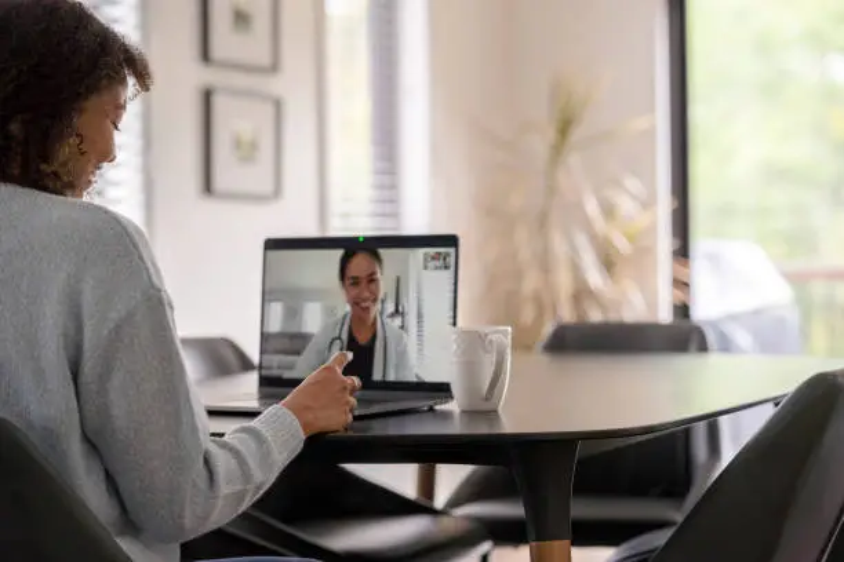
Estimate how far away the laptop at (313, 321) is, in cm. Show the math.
Endpoints: (200, 388), (452, 389)
True size ≈ 35.8 cm
Apparent size = √((452 − 200)² + (389 − 388)²) = 252 px
Focal length ≈ 1360 px
Depth = focal length × true size / apparent size = 1360 × 35.8 / 252 = 193.2 cm
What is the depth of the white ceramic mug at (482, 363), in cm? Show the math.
Endpoints: (481, 326), (481, 411)
True size ≈ 11.6 cm
Apparent size = 411 − 326 = 85 px
Depth = focal length × true size / apparent size = 1360 × 11.6 / 85 = 185.6 cm
